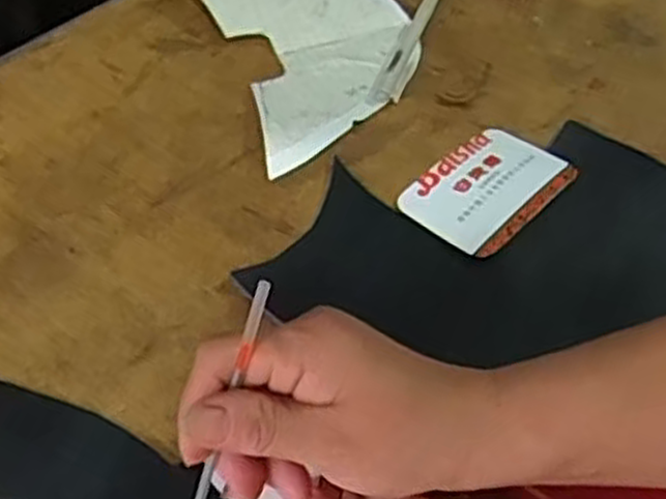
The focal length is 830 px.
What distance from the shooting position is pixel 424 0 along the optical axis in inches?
21.75

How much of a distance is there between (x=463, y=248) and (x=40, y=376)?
21.0 cm

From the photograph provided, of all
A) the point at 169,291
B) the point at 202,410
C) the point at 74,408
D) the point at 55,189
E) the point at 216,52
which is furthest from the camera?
the point at 216,52

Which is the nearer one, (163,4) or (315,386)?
(315,386)

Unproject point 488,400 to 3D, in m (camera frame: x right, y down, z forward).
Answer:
(0.054, 0.052, 0.290)

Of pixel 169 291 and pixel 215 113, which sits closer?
pixel 169 291

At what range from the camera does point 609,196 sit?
0.45 meters

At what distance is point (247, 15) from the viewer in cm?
53.2

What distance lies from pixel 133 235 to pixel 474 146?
0.19m

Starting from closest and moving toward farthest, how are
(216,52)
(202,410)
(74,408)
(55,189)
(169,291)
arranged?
(202,410)
(74,408)
(169,291)
(55,189)
(216,52)

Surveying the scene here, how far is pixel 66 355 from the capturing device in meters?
0.39

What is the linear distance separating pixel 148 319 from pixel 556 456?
0.661 feet

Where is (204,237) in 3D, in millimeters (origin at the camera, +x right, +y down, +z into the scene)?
(-66, -6, 431)

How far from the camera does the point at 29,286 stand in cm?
41.1

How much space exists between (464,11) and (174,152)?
22.3cm

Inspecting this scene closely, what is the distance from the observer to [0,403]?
1.217 feet

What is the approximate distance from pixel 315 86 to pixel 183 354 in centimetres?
19.6

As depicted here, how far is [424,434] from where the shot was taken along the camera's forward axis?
0.918ft

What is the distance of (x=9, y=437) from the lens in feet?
1.18

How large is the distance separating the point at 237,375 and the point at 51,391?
132 mm

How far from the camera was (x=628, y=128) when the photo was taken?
1.589 feet

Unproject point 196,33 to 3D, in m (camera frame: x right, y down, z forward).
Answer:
(-0.089, -0.141, 0.540)
